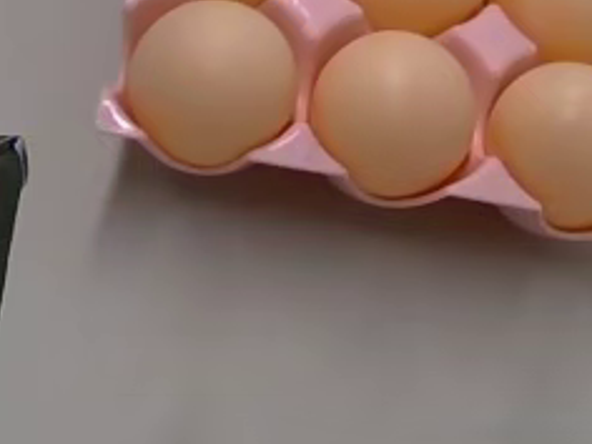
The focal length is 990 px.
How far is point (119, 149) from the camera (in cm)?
25.1
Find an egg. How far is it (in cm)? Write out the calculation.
Position in the image: (392, 96)
Opposite edges: (346, 49), (449, 175)
Apparent size = √((449 - 346)² + (175 - 49)²) = 163 px
Actual size ≈ 3.7 cm
Depth = focal length · actual size / apparent size = 990 · 3.7 / 163 = 22.5 cm
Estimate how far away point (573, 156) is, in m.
0.225
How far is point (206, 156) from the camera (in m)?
0.223
